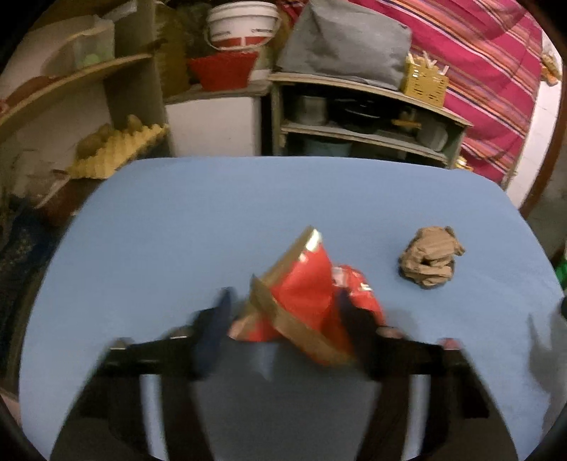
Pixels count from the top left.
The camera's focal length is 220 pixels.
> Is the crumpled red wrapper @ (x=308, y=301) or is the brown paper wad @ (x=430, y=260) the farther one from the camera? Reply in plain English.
The brown paper wad is further away.
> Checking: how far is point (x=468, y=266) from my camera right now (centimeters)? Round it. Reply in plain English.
The depth is 15 cm.
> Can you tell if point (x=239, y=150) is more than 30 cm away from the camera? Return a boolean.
true
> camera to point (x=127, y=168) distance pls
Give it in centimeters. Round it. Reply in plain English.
It's about 26 cm away.
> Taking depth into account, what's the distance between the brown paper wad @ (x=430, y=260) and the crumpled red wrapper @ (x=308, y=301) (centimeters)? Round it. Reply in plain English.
It comes to 9 cm.
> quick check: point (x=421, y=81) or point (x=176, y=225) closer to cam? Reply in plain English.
It's point (x=176, y=225).
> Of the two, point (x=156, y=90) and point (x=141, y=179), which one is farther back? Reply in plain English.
Point (x=156, y=90), I'd say.
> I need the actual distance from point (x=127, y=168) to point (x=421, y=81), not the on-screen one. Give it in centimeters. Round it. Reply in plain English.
Close to 87 cm.
